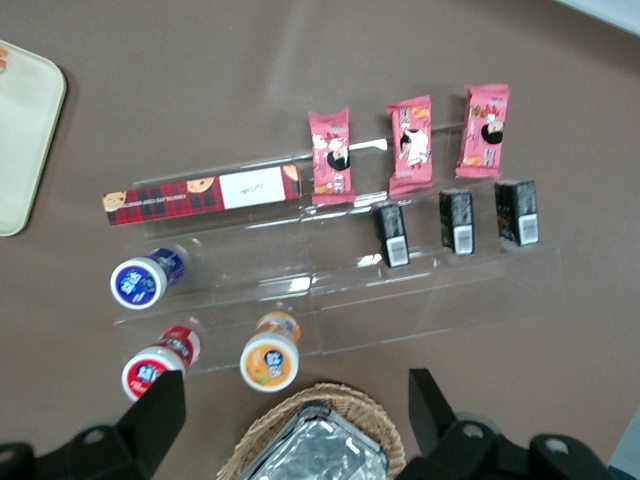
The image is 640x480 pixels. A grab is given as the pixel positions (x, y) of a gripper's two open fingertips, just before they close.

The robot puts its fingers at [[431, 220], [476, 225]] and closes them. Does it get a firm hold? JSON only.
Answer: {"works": true}

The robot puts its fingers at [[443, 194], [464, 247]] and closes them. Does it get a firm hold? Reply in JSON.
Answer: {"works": false, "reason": "too_narrow"}

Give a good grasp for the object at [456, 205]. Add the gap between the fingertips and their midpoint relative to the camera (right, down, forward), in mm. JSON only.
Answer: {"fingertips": [[426, 229], [481, 217]], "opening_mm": 69, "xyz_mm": [156, -20, 464]}

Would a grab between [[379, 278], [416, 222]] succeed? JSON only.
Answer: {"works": true}

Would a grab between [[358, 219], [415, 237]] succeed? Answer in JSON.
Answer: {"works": true}

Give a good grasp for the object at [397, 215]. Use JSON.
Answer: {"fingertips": [[367, 238], [410, 229]]}

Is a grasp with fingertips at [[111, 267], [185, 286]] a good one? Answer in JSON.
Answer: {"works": true}

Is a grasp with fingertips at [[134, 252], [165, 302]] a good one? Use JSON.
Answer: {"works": true}

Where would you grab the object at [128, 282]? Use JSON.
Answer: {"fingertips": [[112, 268], [184, 287]]}

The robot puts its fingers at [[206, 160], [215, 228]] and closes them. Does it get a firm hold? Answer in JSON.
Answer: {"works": true}

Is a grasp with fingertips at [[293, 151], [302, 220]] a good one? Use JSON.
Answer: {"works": false, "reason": "off_balance"}

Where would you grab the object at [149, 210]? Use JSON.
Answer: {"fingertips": [[204, 171], [213, 218]]}

